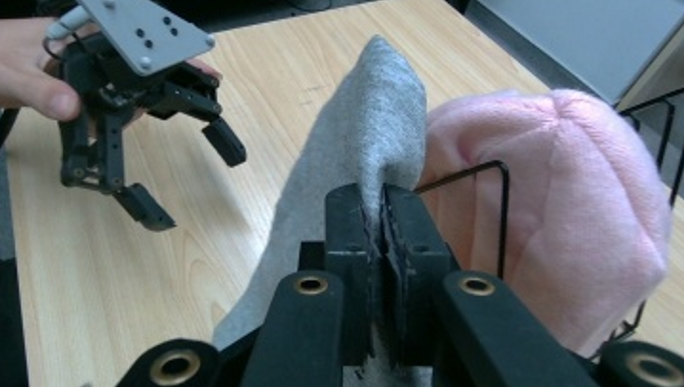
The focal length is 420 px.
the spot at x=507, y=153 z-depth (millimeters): 193
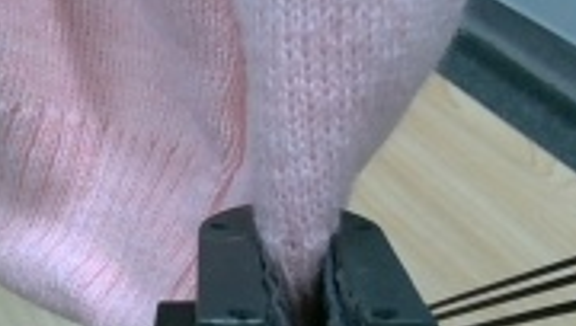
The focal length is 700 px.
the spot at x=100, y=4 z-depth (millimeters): 127
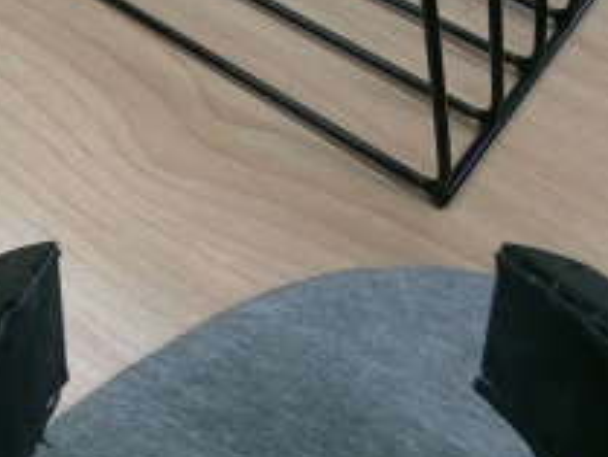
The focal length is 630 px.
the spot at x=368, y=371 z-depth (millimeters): 142
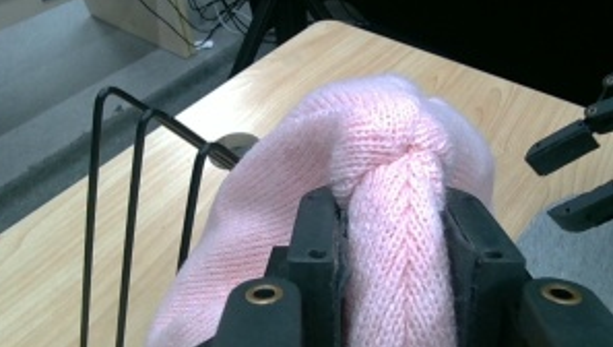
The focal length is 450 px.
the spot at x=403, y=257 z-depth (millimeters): 81
